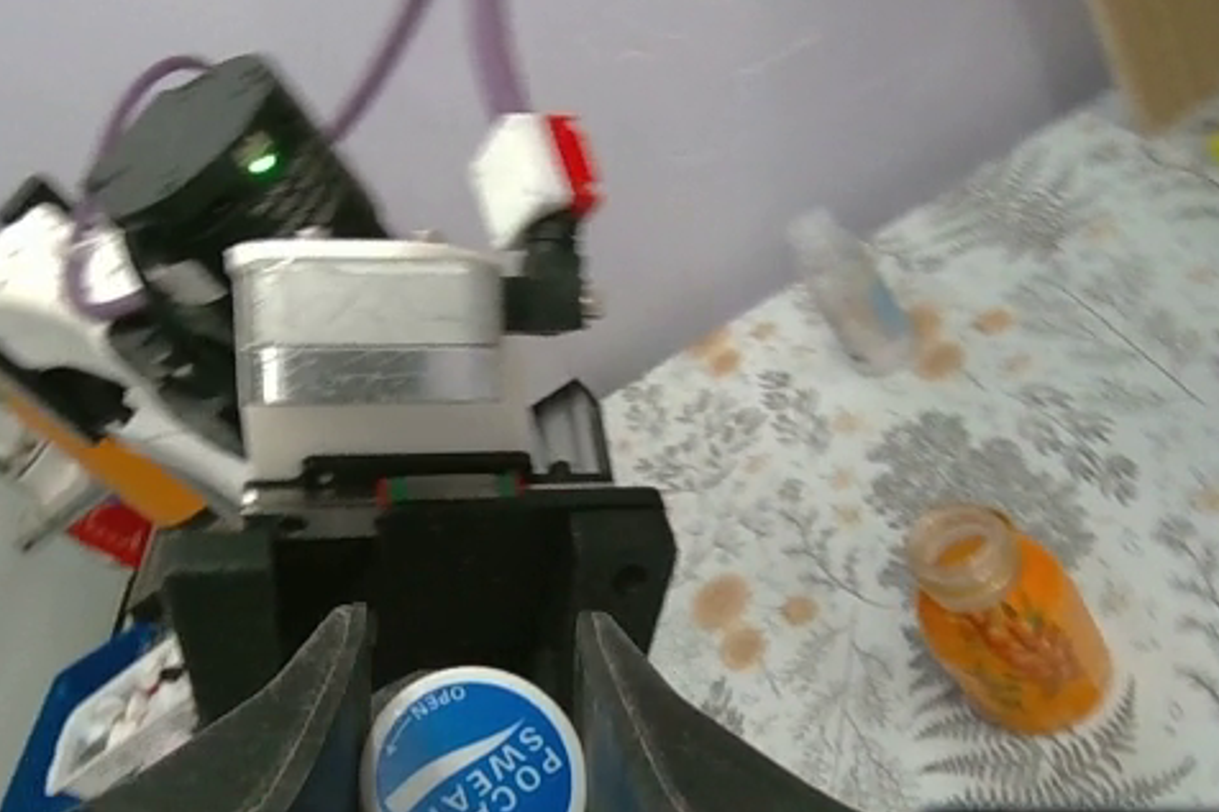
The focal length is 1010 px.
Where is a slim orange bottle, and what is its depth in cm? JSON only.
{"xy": [1010, 628], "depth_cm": 40.2}
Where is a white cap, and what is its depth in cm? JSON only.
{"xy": [475, 769], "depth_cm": 11.2}
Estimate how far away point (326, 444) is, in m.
0.210
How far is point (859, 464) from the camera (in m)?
0.614
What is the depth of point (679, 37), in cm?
67.7
